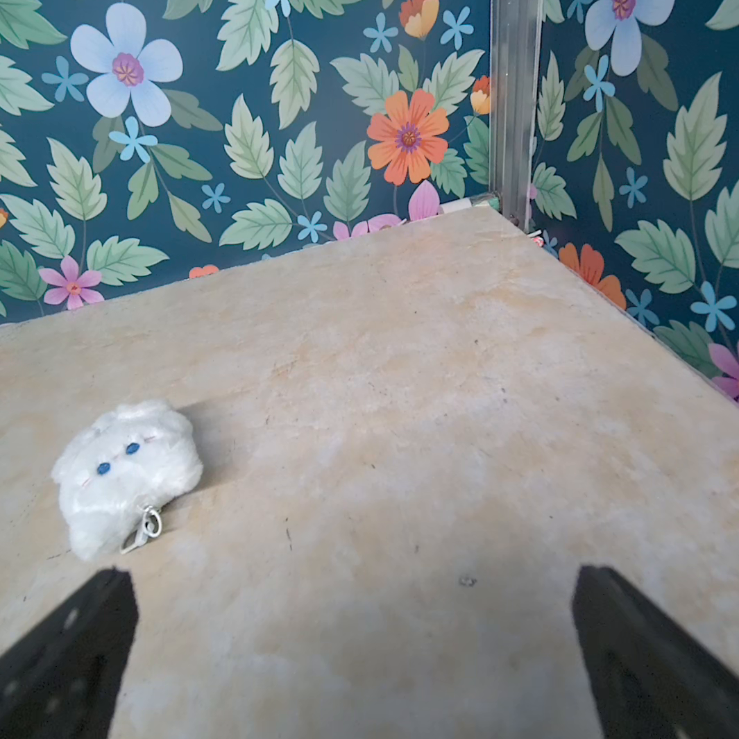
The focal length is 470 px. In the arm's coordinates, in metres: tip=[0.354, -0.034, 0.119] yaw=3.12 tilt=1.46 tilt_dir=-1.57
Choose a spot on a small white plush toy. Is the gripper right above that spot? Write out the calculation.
Small white plush toy: at (127, 470)
Where the gripper would land: below the picture
Gap right in the picture: about -0.122 m
Gap up in the picture: about 0.107 m
Picture right, in the arm's axes = (cos(yaw), sin(yaw)) = (cos(3.12), sin(3.12)) = (-1.000, 0.022)
Picture up, in the arm's axes = (-sin(yaw), cos(yaw)) = (-0.022, -1.000)
Move = gap right * picture right + gap up * picture up = -0.122 * (-1.000, 0.022) + 0.107 * (-0.022, -1.000) = (0.120, -0.110) m
New position = tip + move = (0.354, -0.034) + (0.120, -0.110) = (0.474, -0.144) m
Distance to move = sqrt(0.120^2 + (-0.110)^2) = 0.163 m
Lined up (within 0.02 m)? 0.163 >= 0.02, so no
